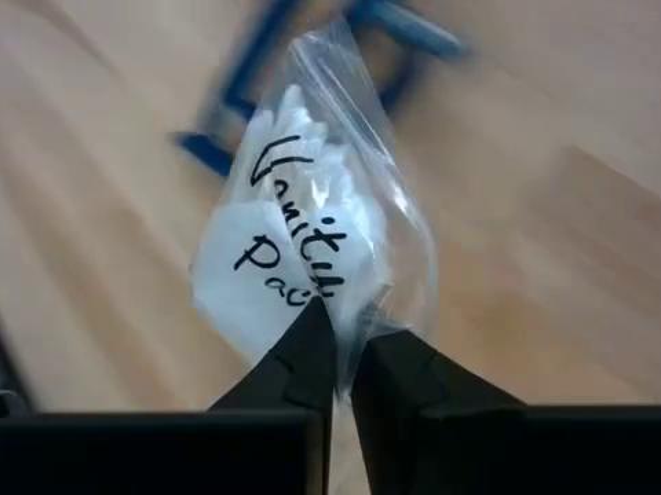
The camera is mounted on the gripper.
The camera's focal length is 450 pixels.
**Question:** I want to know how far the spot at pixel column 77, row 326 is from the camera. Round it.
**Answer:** around 0.23 m

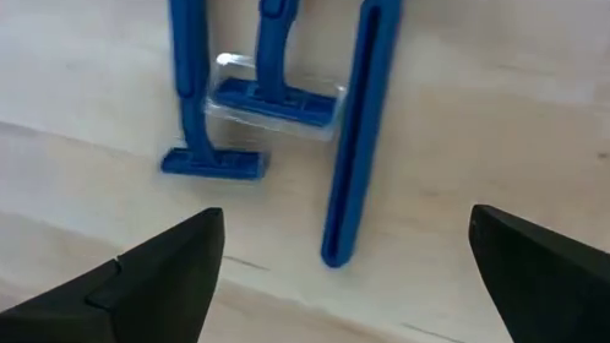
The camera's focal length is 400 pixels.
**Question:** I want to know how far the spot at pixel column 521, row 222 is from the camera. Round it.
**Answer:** around 0.09 m

